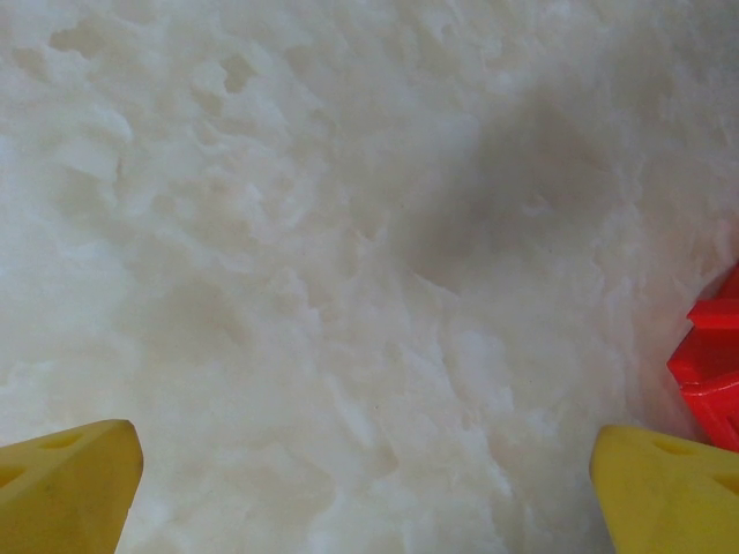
the red lego at (704, 364) approach depth from the jaw tips - 10.2 cm
hand lateral shift for the red lego at (704, 364) - 15.8 cm right
